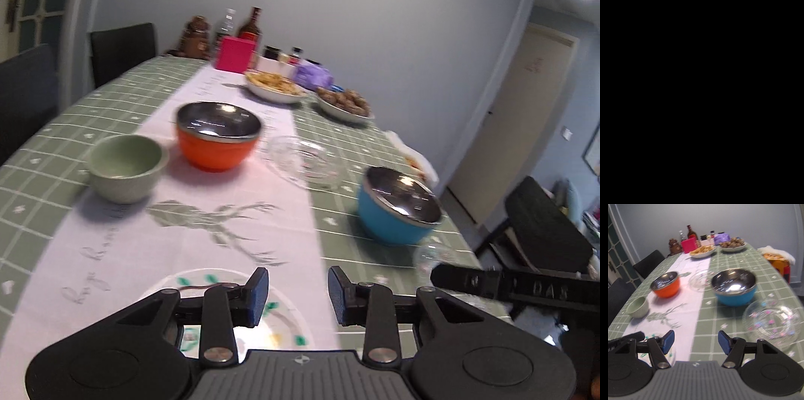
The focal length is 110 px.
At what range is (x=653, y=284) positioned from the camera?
43.1cm

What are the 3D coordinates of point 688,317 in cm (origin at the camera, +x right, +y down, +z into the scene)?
(-5.1, 4.6, 32.5)

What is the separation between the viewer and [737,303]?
27.9 cm

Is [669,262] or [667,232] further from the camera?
[667,232]

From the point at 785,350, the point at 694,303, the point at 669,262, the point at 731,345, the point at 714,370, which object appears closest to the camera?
the point at 714,370

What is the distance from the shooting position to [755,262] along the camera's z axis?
0.485 meters

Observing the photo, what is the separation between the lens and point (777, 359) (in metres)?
0.054

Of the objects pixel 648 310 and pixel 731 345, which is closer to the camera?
pixel 731 345

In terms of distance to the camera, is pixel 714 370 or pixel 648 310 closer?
pixel 714 370

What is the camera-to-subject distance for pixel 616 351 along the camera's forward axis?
0.056 metres

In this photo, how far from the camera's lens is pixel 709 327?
28.1 centimetres

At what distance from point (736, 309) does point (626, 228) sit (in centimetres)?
157.9

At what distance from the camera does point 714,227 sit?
966 mm

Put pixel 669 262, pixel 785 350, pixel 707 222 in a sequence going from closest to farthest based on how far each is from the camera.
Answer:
1. pixel 785 350
2. pixel 669 262
3. pixel 707 222

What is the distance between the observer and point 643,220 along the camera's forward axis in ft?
2.933

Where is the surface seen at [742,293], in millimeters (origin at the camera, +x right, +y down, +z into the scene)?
(83, -20, 245)

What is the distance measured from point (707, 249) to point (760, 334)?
2.135 ft

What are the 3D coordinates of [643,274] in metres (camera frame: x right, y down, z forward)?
(-0.497, -0.226, 0.790)

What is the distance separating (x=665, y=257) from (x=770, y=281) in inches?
47.29

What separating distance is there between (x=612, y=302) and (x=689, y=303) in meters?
0.557

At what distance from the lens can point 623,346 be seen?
2.52 inches

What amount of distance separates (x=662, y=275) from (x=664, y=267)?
0.395 metres

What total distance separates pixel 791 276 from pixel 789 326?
1462 mm
